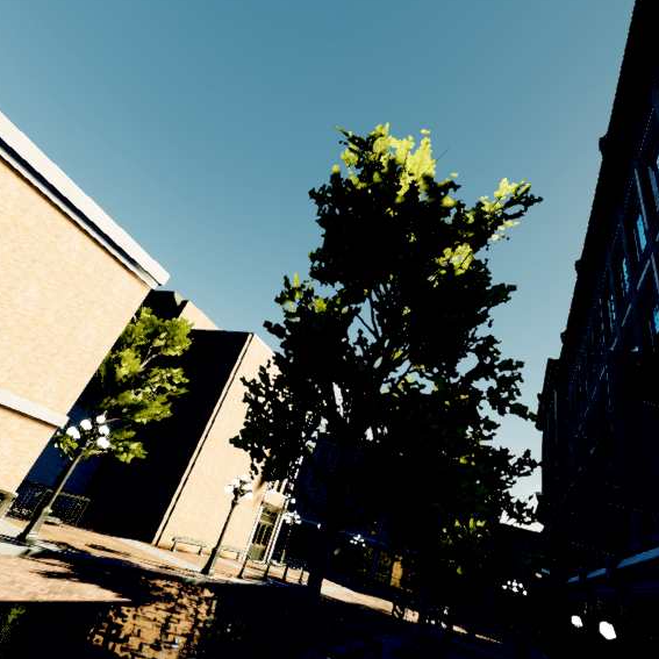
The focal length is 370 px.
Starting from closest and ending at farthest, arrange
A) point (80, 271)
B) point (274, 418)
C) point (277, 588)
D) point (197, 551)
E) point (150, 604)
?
point (274, 418)
point (150, 604)
point (80, 271)
point (277, 588)
point (197, 551)

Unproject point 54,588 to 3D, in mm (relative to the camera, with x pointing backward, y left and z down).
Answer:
(-8228, 5831, 5503)

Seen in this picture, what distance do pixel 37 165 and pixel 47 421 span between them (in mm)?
8630

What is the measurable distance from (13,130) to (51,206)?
2336 mm

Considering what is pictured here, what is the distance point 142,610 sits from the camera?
855 cm

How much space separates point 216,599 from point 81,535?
6.63 m

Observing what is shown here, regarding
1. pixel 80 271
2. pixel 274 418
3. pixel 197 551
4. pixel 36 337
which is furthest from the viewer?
pixel 197 551

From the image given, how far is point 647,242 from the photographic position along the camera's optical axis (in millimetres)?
8007

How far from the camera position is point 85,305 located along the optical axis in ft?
47.4

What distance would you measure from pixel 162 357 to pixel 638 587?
21049 millimetres

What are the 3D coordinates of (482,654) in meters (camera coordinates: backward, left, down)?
(-15.97, -6.69, 14.09)

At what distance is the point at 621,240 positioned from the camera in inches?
413

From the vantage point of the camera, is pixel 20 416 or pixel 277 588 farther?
pixel 277 588

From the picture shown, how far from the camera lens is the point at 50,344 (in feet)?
44.2

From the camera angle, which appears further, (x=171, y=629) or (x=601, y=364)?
(x=601, y=364)

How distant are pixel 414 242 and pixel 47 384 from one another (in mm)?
13396

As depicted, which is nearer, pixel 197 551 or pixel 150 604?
pixel 150 604

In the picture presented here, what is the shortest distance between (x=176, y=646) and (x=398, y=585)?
3476 centimetres

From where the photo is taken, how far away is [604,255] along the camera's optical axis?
40.0ft

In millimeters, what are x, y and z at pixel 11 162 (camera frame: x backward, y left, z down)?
(-12165, 10021, -5301)

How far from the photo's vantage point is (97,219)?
47.3 feet

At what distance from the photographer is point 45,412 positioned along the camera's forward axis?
43.8 ft

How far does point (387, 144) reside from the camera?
27.4ft
